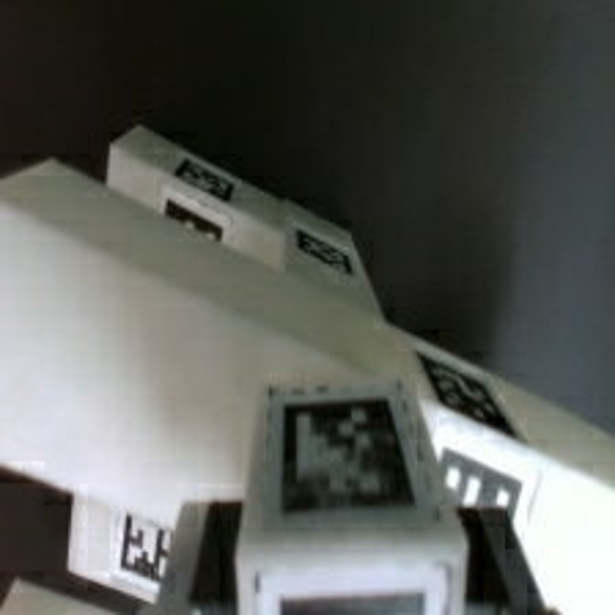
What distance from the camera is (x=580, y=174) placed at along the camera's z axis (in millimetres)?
193

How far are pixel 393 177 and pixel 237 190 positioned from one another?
0.067m

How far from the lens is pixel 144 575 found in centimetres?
16.6

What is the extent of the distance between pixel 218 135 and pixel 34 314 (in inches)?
4.07

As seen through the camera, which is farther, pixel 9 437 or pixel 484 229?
pixel 484 229

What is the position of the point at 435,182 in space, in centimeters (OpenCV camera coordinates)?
(5.4, -2.9, 18.9)

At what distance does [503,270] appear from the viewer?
0.197 m

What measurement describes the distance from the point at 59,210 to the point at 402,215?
136 millimetres

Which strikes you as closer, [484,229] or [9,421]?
[9,421]

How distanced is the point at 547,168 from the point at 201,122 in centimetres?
15.0

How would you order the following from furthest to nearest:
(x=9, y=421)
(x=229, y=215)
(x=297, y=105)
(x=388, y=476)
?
(x=297, y=105) → (x=229, y=215) → (x=9, y=421) → (x=388, y=476)

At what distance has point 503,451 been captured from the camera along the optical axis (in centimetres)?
9.8

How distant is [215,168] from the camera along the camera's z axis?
0.179 meters

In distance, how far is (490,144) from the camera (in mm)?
188

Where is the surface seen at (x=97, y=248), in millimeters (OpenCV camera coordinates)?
(-42, -6, 86)

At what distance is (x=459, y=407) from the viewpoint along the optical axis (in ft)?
0.329

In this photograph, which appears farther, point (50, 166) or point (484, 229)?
point (484, 229)

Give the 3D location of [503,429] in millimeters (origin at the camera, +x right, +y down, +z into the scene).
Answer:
(45, 17, 101)

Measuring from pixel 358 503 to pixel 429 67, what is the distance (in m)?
0.146

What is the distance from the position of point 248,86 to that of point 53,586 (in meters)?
0.161

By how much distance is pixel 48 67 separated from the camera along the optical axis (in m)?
0.171

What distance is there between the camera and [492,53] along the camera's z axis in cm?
18.2

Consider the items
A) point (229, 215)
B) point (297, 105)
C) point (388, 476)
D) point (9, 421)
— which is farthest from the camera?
point (297, 105)
